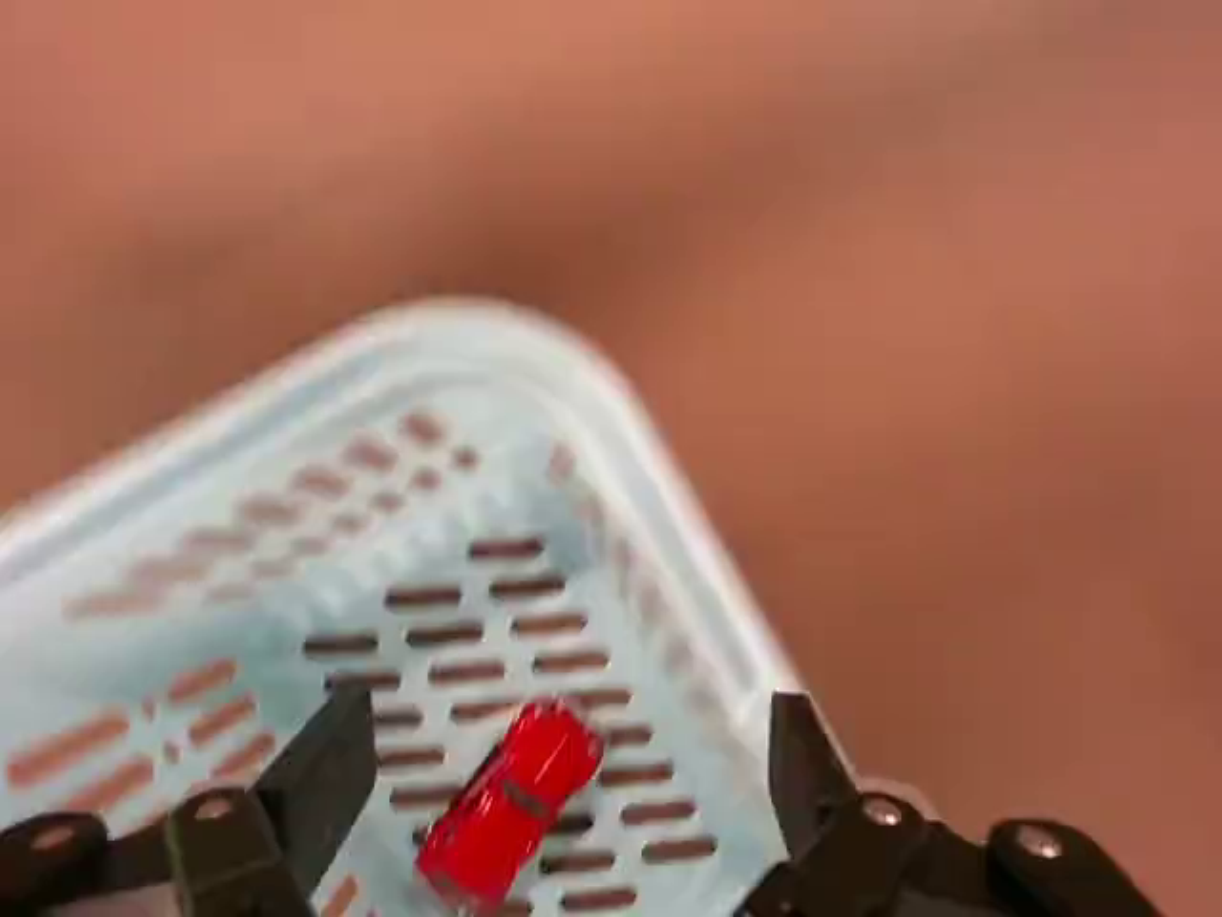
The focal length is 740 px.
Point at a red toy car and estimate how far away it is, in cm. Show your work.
Location: (493, 826)
Edges: (472, 779), (545, 832)
Apparent size = sqrt((545 - 472)^2 + (832 - 779)^2) = 90 px
Actual size ≈ 4.2 cm
Distance = focal length * actual size / apparent size = 740 * 4.2 / 90 = 34.5 cm
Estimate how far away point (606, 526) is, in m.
0.336
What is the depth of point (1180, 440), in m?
0.388
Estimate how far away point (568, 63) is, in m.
0.380
